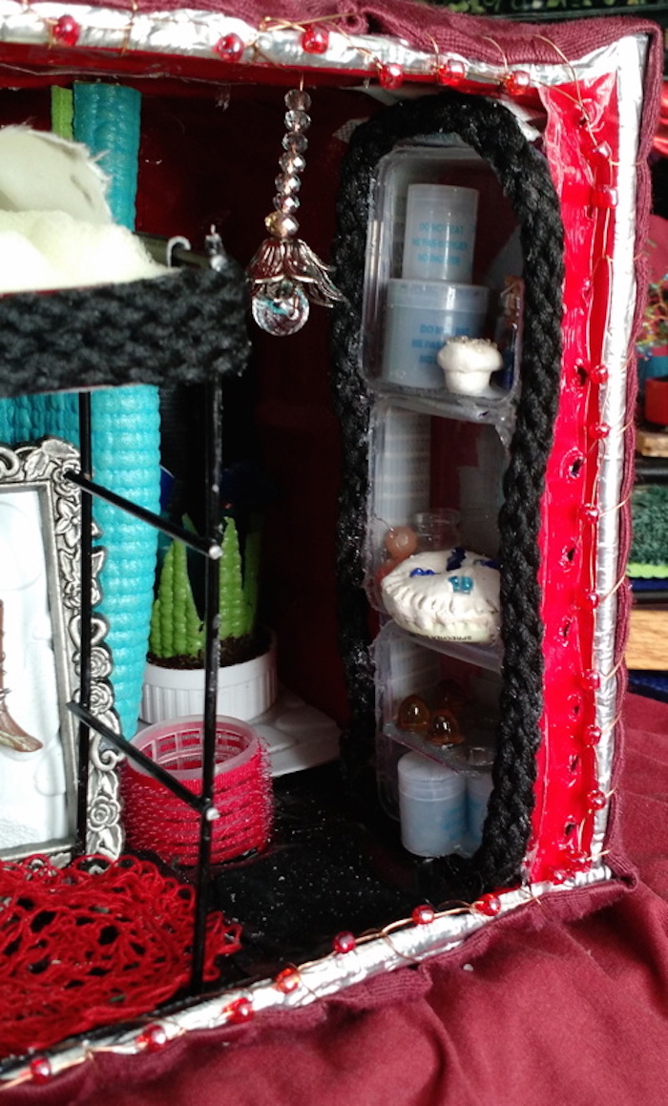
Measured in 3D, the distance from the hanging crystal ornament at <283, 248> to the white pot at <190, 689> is 5in.
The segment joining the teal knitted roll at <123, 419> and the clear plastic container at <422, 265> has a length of 3in.
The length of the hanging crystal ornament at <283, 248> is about 2in.
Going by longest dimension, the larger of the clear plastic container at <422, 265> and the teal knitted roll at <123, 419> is the teal knitted roll.
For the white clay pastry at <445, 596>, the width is 1in.
